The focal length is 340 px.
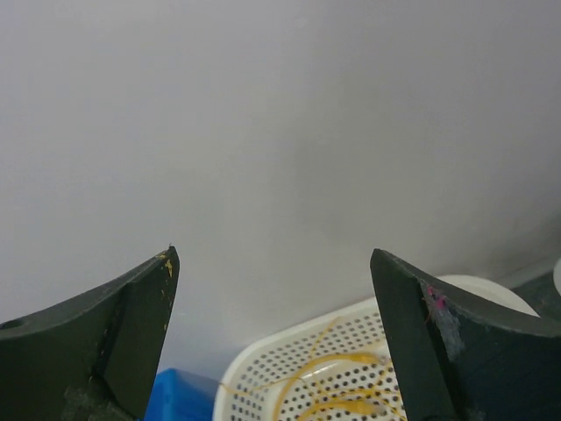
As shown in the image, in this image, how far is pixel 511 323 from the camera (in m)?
0.071

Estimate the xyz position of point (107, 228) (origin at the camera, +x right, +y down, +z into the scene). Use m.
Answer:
(-0.142, 0.014, 0.281)

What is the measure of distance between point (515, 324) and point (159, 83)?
22.1cm

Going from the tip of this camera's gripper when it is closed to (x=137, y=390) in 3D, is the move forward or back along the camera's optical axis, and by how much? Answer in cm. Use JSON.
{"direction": "back", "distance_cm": 4.3}

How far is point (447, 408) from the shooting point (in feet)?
0.277

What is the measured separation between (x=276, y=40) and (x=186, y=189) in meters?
0.129

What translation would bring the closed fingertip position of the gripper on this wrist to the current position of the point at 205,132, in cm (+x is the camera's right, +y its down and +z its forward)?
(-5.1, -7.8, 9.6)

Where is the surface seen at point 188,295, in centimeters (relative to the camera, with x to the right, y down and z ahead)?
(-9.4, 8.7, 35.4)

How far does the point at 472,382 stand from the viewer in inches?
2.90

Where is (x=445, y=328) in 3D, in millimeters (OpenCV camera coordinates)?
(42, 29, 85)

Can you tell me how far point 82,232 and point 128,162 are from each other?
80mm

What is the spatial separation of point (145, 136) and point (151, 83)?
38 millimetres

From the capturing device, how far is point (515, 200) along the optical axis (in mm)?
360

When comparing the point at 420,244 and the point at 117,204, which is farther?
the point at 420,244

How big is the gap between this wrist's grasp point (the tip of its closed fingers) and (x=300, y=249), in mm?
196

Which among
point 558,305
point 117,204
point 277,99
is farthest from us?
point 558,305

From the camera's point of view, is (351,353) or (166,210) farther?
(351,353)

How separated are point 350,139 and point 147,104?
0.152 m

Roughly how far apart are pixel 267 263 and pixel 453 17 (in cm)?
25.4

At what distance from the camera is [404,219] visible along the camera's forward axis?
345 mm

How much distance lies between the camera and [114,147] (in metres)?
0.239

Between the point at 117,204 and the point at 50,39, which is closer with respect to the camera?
the point at 50,39

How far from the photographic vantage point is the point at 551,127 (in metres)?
0.304

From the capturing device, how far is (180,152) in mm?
251

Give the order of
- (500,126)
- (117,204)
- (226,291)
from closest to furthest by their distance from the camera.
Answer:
1. (117,204)
2. (500,126)
3. (226,291)

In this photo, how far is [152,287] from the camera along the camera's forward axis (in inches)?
4.71

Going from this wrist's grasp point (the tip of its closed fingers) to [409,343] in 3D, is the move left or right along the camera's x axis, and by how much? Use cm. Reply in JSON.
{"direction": "right", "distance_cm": 4.3}
